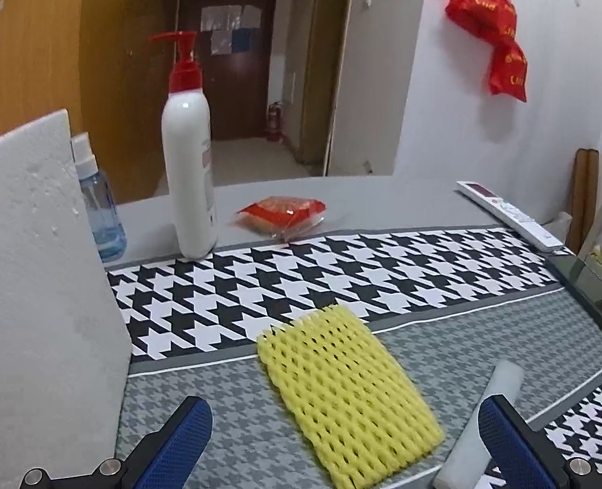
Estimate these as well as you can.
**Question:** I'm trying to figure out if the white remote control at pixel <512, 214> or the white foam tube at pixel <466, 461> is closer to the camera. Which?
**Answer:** Pretty sure it's the white foam tube.

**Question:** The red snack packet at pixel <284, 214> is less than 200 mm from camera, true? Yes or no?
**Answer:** No.

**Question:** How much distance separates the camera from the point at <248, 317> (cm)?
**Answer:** It's roughly 23 cm from the lens.

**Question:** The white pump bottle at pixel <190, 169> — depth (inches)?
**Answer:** Its depth is about 10 in.

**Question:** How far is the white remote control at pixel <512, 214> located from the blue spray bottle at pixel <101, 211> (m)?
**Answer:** About 0.49 m apart.

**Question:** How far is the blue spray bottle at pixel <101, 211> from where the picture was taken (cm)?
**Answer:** It's about 27 cm away.

